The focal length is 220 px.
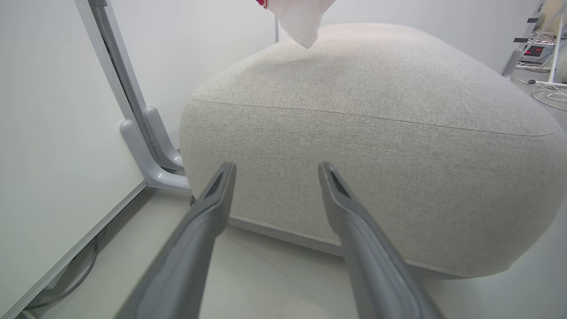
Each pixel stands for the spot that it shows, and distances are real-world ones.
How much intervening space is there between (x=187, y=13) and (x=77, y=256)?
0.687 metres

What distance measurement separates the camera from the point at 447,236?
10.39 inches

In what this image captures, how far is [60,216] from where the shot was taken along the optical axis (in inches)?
14.96

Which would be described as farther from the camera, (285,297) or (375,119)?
(285,297)

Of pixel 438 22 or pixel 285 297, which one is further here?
pixel 438 22

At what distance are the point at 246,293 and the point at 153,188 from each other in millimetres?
434

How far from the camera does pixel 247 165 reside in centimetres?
31.9

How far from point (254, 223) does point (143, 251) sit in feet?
0.962

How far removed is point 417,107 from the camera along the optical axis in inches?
9.72

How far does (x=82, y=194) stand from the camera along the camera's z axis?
41.5cm

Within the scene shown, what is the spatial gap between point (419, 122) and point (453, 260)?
19.9 centimetres

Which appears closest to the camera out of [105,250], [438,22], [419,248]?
[419,248]

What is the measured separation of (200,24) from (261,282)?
748mm

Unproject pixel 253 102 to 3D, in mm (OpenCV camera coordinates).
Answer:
(-40, -71, 304)

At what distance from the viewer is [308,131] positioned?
0.272 m

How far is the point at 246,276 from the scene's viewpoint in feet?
1.414

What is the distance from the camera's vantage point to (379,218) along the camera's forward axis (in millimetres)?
286

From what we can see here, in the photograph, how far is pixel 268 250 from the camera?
472 millimetres

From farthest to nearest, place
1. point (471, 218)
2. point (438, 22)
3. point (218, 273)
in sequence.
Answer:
point (438, 22) → point (218, 273) → point (471, 218)

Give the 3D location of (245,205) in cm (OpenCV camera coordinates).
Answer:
(-6.3, 9.1, 37.3)

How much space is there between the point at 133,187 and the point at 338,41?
1.910 feet

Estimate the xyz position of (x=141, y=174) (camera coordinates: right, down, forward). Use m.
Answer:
(-0.361, 0.056, 0.552)
